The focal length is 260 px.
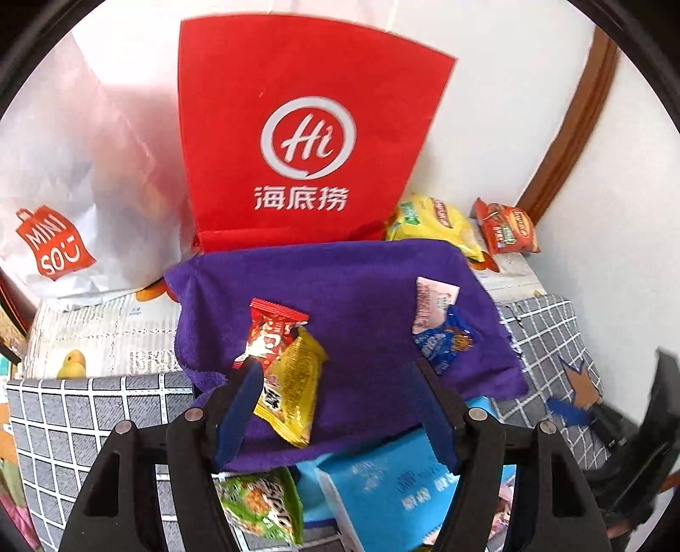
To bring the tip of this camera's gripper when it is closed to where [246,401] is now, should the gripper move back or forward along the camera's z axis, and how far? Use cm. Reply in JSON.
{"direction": "back", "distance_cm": 4.3}

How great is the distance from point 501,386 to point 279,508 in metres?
0.25

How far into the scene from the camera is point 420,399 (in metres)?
0.09

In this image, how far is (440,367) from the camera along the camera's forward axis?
0.25 m

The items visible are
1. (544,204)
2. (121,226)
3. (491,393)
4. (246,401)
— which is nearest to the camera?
(246,401)

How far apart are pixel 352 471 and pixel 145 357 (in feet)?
0.72

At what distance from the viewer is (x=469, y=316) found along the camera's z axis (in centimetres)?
29.4

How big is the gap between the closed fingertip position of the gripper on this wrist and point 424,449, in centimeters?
10.4

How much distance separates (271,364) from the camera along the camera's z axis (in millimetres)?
197

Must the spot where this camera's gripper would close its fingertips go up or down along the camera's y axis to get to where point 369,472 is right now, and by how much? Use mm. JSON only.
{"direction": "down", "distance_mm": 83}

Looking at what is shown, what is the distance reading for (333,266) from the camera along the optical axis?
0.30 metres

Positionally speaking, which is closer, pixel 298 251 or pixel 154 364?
pixel 154 364

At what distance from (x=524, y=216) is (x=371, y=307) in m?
0.47

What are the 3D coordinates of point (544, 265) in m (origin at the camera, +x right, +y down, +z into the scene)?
(0.538, -0.075, 0.512)

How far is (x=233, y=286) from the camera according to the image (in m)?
0.26

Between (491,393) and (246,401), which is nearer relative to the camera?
(246,401)

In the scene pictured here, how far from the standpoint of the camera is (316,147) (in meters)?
0.21

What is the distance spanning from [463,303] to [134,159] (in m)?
0.40

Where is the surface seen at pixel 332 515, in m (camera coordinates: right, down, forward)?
(-0.002, 0.185, 0.160)

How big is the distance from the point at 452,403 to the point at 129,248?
0.28 m

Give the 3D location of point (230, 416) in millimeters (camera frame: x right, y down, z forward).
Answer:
(-34, 40, 74)

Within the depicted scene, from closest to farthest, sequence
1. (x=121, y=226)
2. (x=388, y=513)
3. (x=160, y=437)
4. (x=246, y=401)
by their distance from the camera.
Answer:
(x=160, y=437)
(x=246, y=401)
(x=388, y=513)
(x=121, y=226)

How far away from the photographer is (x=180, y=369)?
211mm

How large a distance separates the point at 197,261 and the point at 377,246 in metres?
0.21

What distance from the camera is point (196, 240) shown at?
0.29 metres

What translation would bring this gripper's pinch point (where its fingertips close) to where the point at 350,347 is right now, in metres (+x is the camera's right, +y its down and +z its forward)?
(0.016, 0.018, 0.127)
